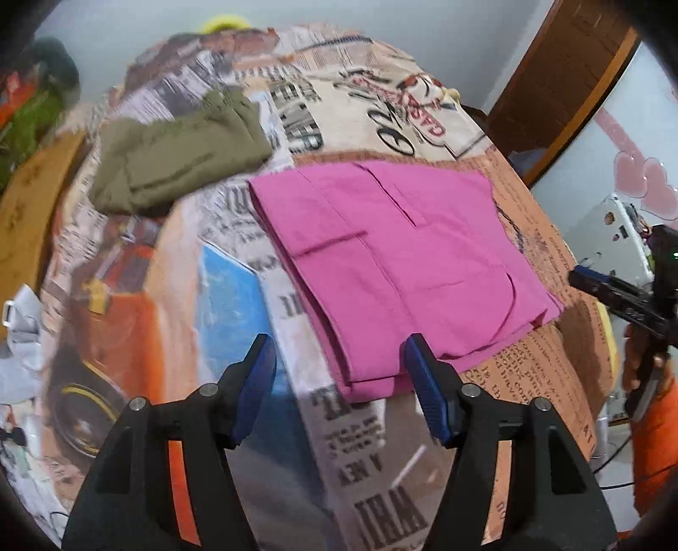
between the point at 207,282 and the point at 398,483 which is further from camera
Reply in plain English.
In terms of distance to the camera, between the point at 207,282 and the point at 398,483 the larger belongs to the point at 207,282.
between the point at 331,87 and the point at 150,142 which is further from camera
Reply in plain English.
In terms of distance to the camera, between the point at 331,87 and the point at 150,142 the larger belongs to the point at 331,87.
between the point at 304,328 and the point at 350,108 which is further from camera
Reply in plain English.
In terms of distance to the camera, between the point at 304,328 and the point at 350,108 the larger belongs to the point at 350,108.
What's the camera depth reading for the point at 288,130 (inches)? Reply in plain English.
From where the picture was taken, the point at 288,130 is about 12 in away.
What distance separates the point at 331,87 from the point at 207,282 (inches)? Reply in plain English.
A straight line from the point at 331,87 to the point at 207,282 would be 14 in long.
